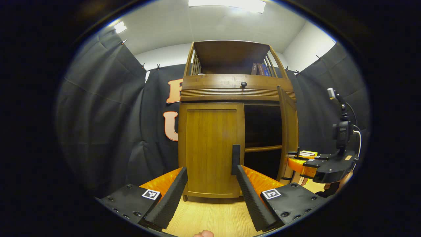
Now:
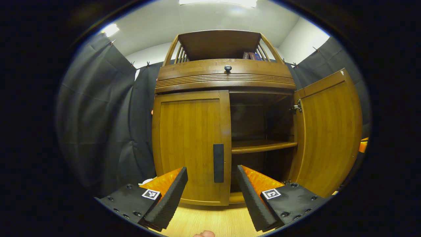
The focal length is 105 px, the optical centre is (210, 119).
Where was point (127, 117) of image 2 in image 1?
[139, 118]
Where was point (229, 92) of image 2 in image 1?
[244, 105]
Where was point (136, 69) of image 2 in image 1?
[147, 71]
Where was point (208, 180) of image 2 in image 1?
[224, 174]
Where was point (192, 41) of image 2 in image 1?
[206, 50]
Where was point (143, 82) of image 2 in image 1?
[154, 85]
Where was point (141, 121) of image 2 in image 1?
[152, 122]
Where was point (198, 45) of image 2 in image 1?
[211, 53]
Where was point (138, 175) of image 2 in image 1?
[148, 174]
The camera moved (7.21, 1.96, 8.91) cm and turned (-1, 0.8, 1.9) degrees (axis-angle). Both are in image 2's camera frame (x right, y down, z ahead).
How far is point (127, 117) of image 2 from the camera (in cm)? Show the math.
Same point in image 1: (139, 118)
Lens distortion: too large to triangulate
Estimated depth ≈ 81.7 cm
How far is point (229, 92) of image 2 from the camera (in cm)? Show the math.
Same point in image 1: (244, 105)
Lens distortion: too large to triangulate
Estimated depth ≈ 35.6 cm
